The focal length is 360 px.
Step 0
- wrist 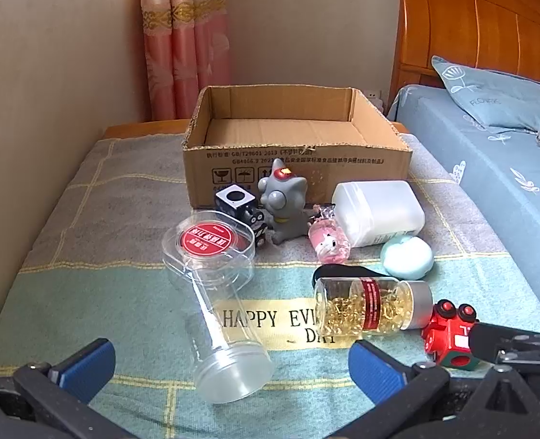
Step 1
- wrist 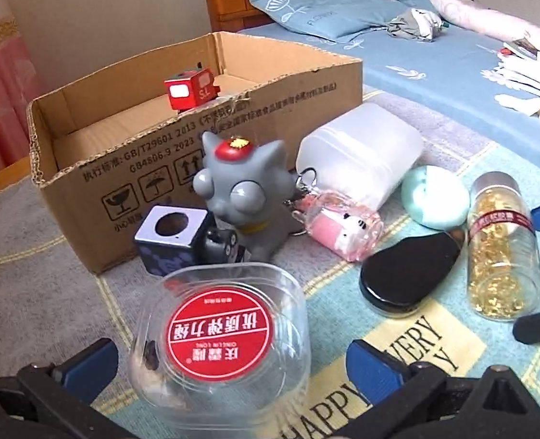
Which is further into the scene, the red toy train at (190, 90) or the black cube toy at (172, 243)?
red toy train
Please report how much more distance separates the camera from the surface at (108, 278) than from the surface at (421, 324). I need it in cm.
3.6
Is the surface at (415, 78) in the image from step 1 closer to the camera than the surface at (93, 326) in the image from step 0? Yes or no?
no
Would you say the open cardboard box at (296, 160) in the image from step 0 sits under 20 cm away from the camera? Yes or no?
no
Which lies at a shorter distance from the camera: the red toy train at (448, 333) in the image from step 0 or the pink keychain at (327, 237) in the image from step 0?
red toy train
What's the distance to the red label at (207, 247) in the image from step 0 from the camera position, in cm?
29.5
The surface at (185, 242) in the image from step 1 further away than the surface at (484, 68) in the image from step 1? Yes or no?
no
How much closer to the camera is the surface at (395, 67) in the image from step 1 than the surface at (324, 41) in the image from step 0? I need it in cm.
55.9
